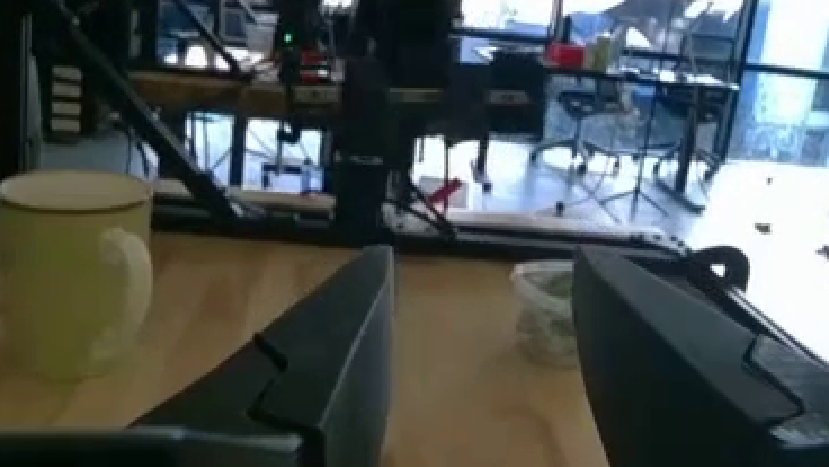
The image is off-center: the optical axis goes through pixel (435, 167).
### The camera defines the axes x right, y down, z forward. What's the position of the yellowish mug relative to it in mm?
(-214, 31, 437)

